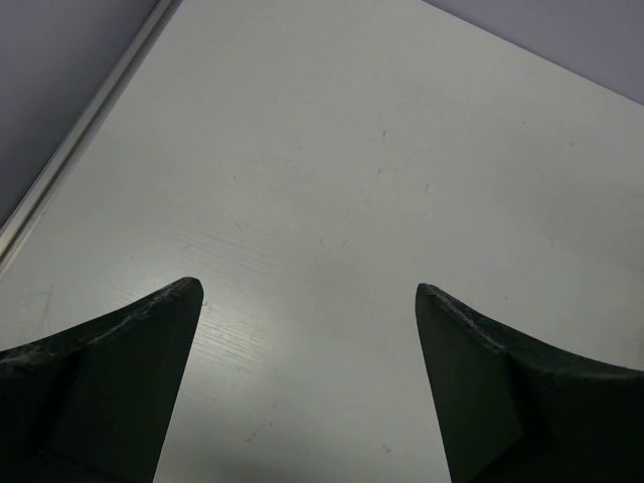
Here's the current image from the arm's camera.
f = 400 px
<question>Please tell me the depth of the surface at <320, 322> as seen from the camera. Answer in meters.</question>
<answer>0.403 m from the camera.</answer>
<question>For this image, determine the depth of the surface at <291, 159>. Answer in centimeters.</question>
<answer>I'd estimate 45.3 cm.</answer>
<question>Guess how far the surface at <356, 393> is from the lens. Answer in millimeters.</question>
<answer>Approximately 389 mm.</answer>
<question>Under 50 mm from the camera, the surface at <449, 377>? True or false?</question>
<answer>False.</answer>
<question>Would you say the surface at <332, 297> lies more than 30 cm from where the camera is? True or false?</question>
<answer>True.</answer>
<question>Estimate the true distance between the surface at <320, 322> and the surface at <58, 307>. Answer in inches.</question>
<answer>Looks like 9.5 in.</answer>
